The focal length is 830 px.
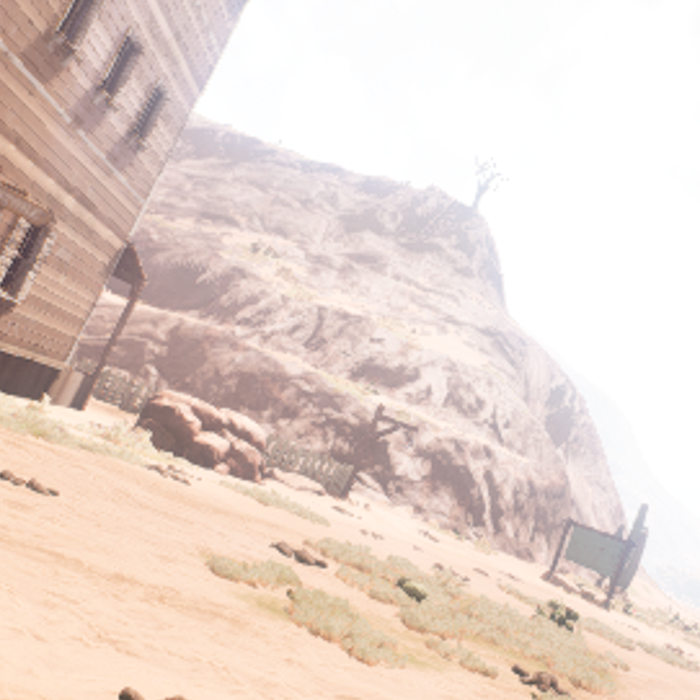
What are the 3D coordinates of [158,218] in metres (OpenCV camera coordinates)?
(-8.97, -6.53, 44.71)

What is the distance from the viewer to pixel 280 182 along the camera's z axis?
57.4 m

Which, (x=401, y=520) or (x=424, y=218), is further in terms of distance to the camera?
(x=424, y=218)

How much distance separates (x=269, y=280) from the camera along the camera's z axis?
39.3 meters

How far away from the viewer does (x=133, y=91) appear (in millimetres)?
17687

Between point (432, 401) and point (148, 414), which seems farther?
point (432, 401)

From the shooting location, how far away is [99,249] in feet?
63.3

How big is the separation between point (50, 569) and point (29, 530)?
1176 millimetres

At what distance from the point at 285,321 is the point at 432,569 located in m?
22.1

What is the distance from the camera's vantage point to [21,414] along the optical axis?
1439 centimetres

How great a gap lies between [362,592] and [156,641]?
535 cm

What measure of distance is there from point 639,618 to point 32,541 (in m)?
21.1

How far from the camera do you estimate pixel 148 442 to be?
18152 millimetres

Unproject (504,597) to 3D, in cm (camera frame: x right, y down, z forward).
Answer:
(307, 482, 1561)

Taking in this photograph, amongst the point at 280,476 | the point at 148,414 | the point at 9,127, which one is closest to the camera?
the point at 9,127

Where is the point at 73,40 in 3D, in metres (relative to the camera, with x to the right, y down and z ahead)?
(-4.32, -5.10, 15.11)

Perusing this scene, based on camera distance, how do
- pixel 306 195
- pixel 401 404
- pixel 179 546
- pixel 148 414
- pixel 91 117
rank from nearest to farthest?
1. pixel 179 546
2. pixel 91 117
3. pixel 148 414
4. pixel 401 404
5. pixel 306 195

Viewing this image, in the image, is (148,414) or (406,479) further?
(406,479)

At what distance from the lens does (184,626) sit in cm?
618

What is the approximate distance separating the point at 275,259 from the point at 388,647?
3719 cm

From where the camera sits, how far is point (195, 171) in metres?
57.0

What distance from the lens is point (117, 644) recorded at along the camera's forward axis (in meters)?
5.31

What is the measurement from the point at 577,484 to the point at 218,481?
37.3 meters
